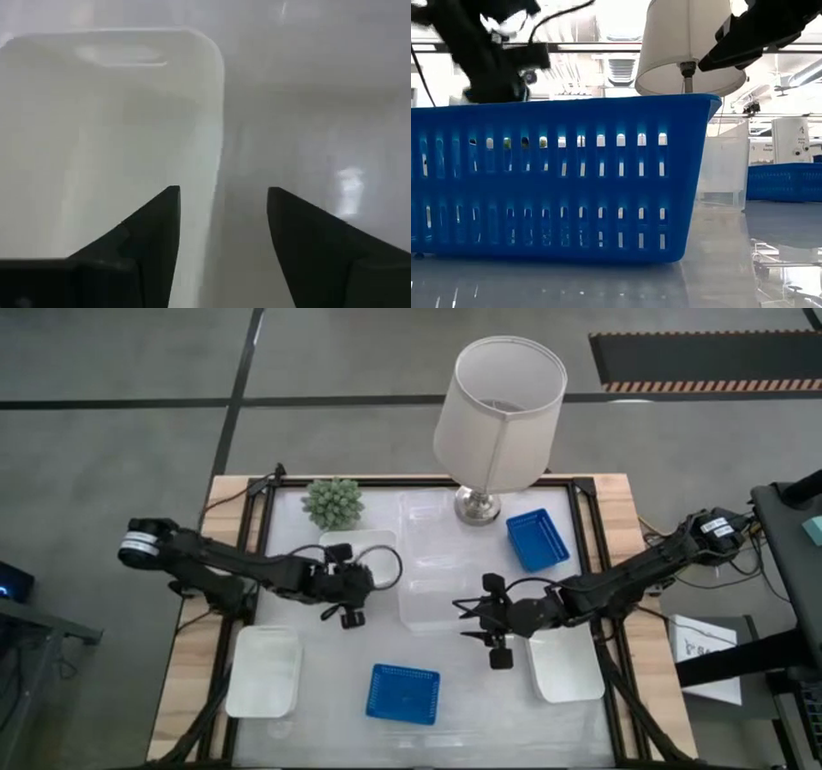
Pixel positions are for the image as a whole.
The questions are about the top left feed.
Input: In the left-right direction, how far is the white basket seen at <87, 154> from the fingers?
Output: Left 3.8 in
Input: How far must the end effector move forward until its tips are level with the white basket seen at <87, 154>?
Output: 4.7 in
